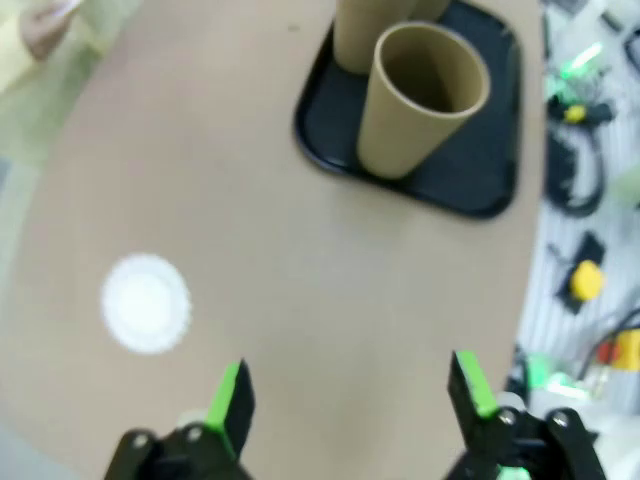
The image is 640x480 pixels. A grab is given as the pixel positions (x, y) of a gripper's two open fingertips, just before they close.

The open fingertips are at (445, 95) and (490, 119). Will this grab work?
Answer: Yes

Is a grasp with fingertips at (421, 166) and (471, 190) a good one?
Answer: No

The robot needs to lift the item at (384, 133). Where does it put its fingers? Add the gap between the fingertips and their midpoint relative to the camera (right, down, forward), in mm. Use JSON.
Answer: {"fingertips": [[359, 83], [467, 135]], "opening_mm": 90, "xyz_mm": [71, -102, 252]}

